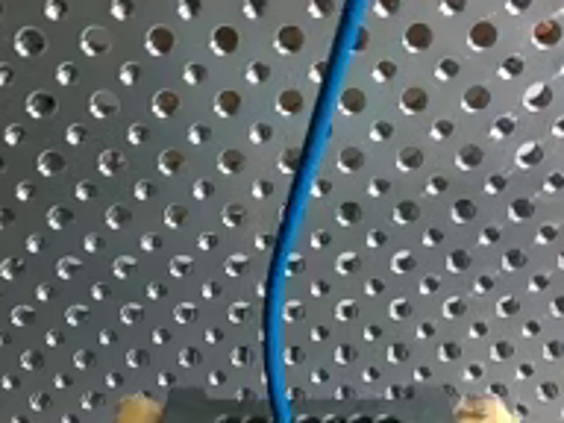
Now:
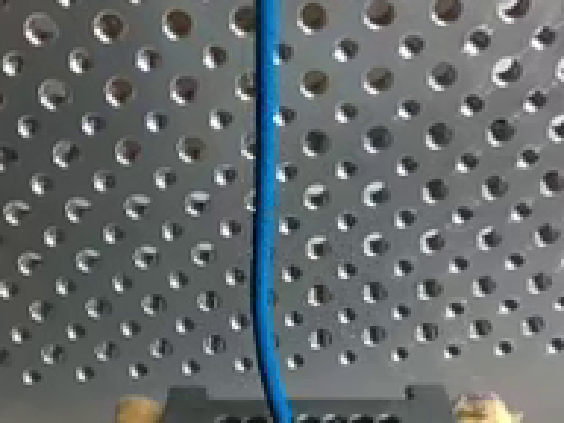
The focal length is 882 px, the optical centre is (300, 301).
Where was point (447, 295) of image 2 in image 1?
[466, 357]
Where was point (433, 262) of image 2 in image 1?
[454, 327]
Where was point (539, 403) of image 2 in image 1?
out of view
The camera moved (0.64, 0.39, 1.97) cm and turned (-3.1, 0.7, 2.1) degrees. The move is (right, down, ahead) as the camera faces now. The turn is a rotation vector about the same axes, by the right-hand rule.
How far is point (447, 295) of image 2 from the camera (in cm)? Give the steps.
Match in image 1: (466, 357)
Lens distortion: small
Without the rotation = (466, 357) rotated by (3.1, -0.7, -2.1) degrees = (456, 303)
Parallax in x = 456 - 447 = 9 px, too small to triangulate
Depth by eye: about 32.2 cm
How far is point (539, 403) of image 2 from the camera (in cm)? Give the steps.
Match in image 1: out of view, so can't triangulate
Depth by eye: about 35.5 cm
